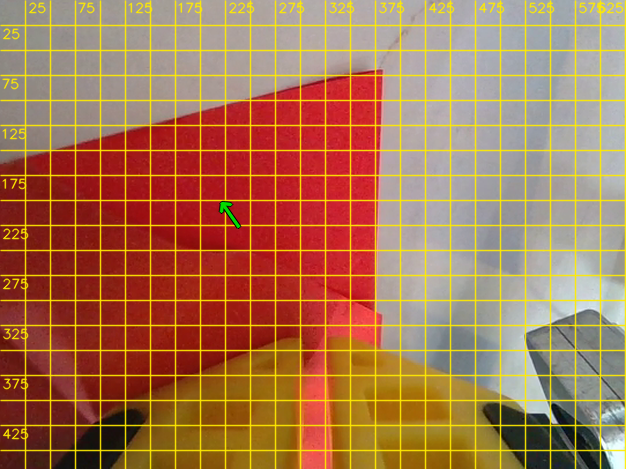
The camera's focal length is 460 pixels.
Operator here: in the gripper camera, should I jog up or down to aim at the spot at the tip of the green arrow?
Move the hand up.

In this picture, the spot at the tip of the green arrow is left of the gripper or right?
Left, as far as I can tell.

